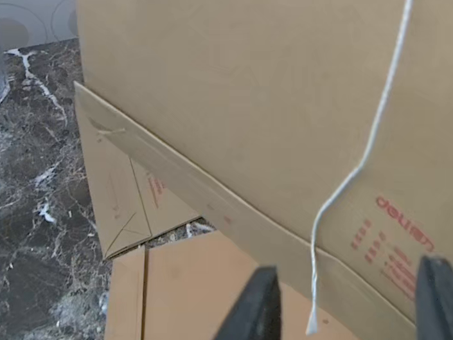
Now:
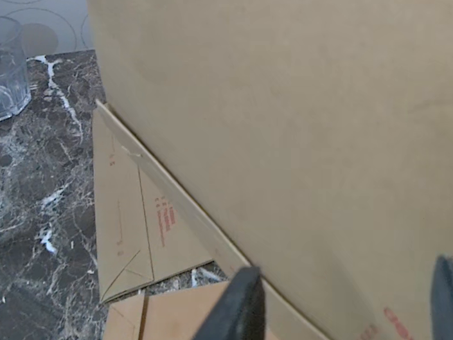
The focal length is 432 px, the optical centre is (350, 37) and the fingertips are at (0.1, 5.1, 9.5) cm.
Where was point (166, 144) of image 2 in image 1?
[157, 108]
